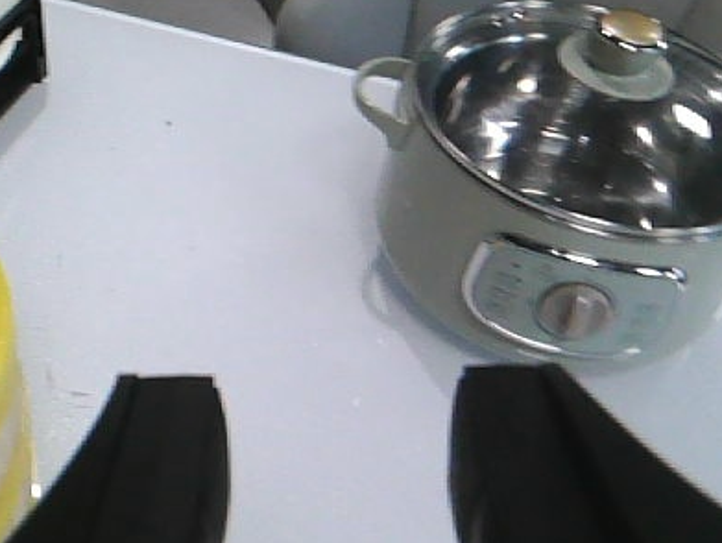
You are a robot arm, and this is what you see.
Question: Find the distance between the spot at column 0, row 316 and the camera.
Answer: 393 millimeters

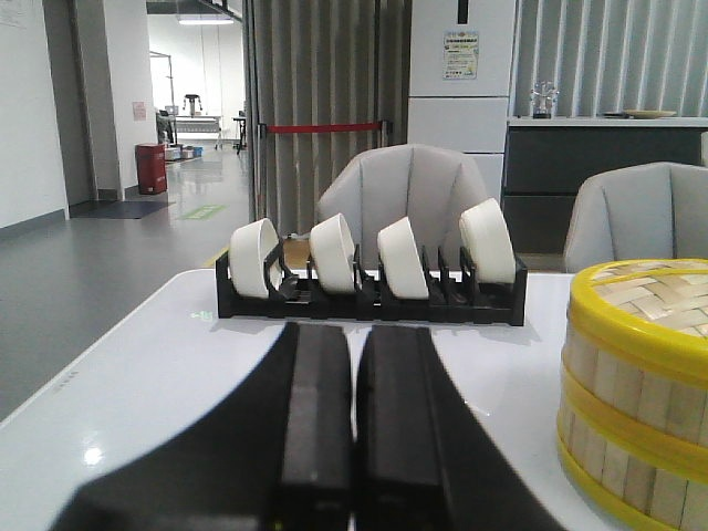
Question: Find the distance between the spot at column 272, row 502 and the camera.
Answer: 67 millimeters

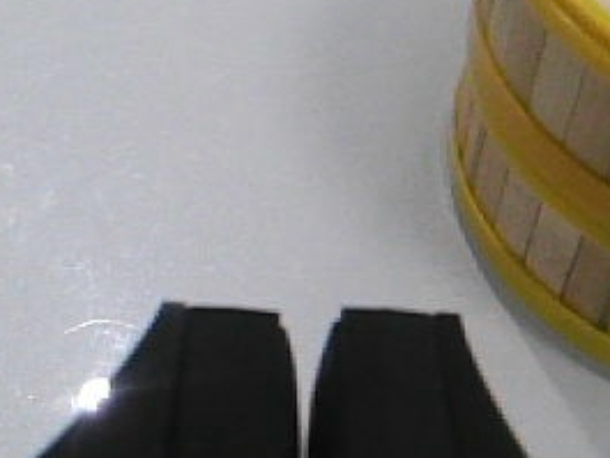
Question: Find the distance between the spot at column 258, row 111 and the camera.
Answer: 460 millimeters

